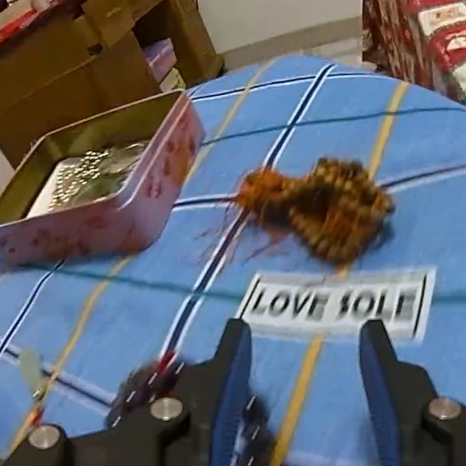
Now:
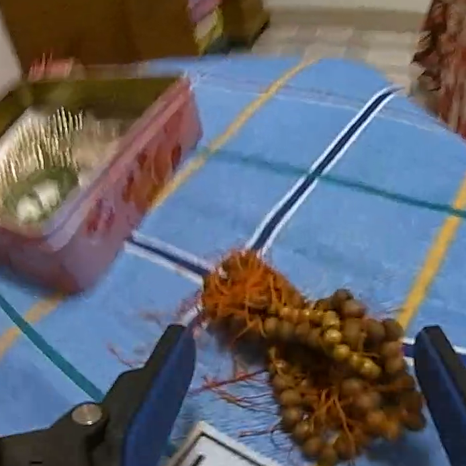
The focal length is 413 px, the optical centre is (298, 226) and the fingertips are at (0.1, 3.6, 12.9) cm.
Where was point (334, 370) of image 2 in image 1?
[330, 198]
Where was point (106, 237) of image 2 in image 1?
[160, 200]
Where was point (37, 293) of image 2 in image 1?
[113, 259]
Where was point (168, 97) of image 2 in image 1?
[176, 105]
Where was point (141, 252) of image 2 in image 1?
[185, 207]
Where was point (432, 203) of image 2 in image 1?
[375, 114]
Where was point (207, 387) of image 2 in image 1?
[254, 254]
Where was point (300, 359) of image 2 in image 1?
[310, 208]
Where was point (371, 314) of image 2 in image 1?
[342, 160]
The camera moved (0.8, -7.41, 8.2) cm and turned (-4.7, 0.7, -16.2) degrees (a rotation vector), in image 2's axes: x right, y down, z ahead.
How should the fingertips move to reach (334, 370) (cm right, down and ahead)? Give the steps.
Match in image 1: (330, 198)
Lens distortion: small
With the camera's turn undone = (330, 198) rotated by (4.7, -0.7, 16.2) degrees = (337, 174)
Parallax in y = 174 - 370 = -196 px
Pixels from centre = 174 - 226 = -52 px
Depth = (focal length × move down - pixels from centre × move ahead) / parallax = (413 × (-7.41) - (-52) × 8.2) / (-196) = (-3060.33 - (-426.4)) / (-196) = -2633.93 / (-196) = 13.4 cm
Right of the camera ≈ 1.3 cm
Down from the camera ≈ 4.9 cm
Offset = (right, down, depth) - fingertips = (1.3, 4.9, 13.4) - (0.1, 3.6, 12.9) = (1.2, 1.3, 0.5) cm
Would the fingertips close on that exact spot? maybe
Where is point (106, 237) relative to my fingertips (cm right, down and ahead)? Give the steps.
Match in image 1: (160, 200)
Lens distortion: noticeable, but triangulation still works here
With the camera's turn undone = (160, 200) rotated by (4.7, -0.7, 16.2) degrees = (170, 127)
Parallax in y = 127 - 237 = -110 px
Pixels from centre = 127 - 226 = -99 px
Depth = (focal length × move down - pixels from centre × move ahead) / parallax = (413 × (-7.41) - (-99) × 8.2) / (-110) = (-3060.33 - (-811.8)) / (-110) = -2248.53 / (-110) = 20.4 cm
Right of the camera ≈ -10.2 cm
Down from the camera ≈ 0.6 cm
Offset = (right, down, depth) - fingertips = (-10.2, 0.6, 20.4) - (0.1, 3.6, 12.9) = (-10.3, -3.0, 7.5) cm
Would the fingertips close on that exact spot? no
